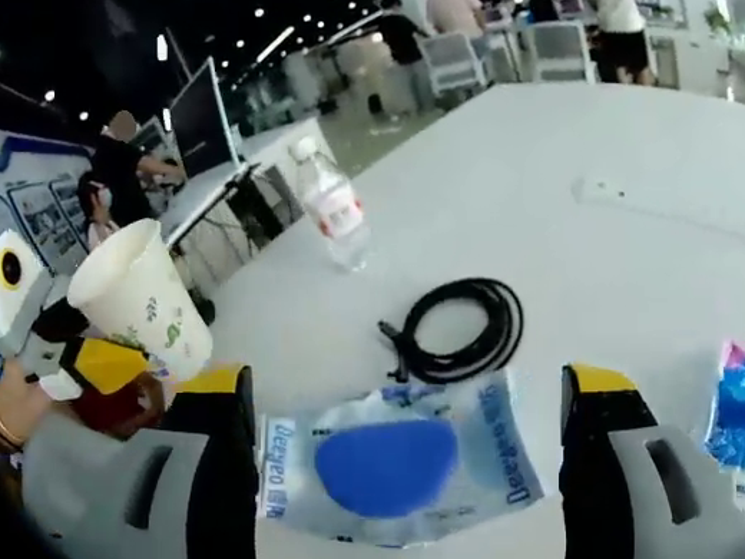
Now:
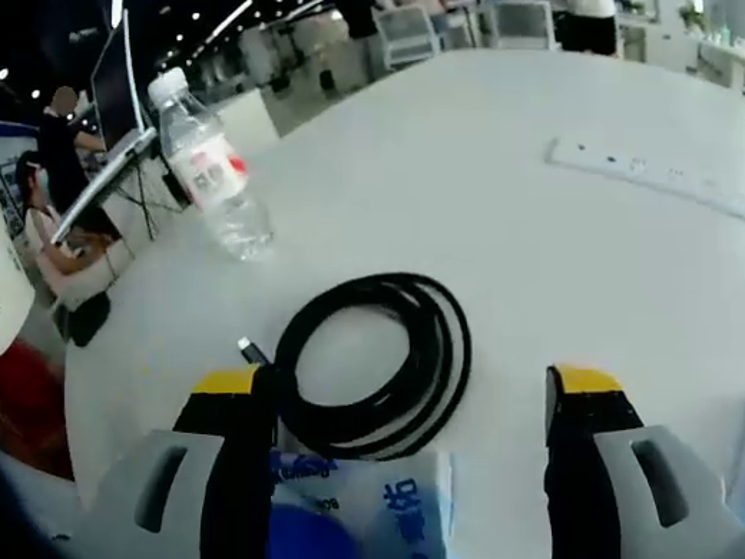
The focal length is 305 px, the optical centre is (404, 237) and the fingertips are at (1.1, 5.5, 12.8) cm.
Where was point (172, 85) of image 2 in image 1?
[308, 142]
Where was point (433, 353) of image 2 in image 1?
[503, 320]
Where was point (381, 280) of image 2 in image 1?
[469, 281]
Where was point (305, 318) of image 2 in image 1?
[421, 306]
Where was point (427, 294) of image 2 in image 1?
[497, 290]
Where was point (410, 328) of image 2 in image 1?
[489, 308]
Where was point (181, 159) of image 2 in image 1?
[315, 201]
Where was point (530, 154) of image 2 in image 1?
[566, 191]
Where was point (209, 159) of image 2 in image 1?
[342, 202]
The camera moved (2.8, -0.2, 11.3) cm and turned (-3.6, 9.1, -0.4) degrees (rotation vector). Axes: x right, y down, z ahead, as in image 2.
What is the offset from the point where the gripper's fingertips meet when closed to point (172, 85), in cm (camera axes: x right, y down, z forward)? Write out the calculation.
In image 1: (308, 142)
Lens distortion: too large to triangulate
Depth ≈ 15.4 cm
Right of the camera ≈ -17.1 cm
Down from the camera ≈ -11.3 cm
Offset = (right, down, depth) − fingertips = (-17.1, -11.3, 15.4) − (1.1, 5.5, 12.8) = (-18.2, -16.8, 2.6) cm
Would closing now pinch that exact spot? no
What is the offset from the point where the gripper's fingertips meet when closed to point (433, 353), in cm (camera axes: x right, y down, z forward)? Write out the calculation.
In image 1: (503, 320)
Lens distortion: small
Corrected for the turn = (503, 320) rotated by (3.6, -9.1, 0.4) degrees = (450, 298)
Parallax in y = 298 − 353 = -55 px
Pixels from centre = 298 − 237 = 61 px
Depth = (focal length × move down − pixels from centre × move ahead) / parallax = (305 × (-0.2) − 61 × 11.3) / (-55) = (-61 − 689.3) / (-55) = -750.3 / (-55) = 13.6 cm
Right of the camera ≈ 1.4 cm
Down from the camera ≈ 5.4 cm
Offset = (right, down, depth) − fingertips = (1.4, 5.4, 13.6) − (1.1, 5.5, 12.8) = (0.3, -0.1, 0.8) cm
Would closing now pinch that exact spot? maybe
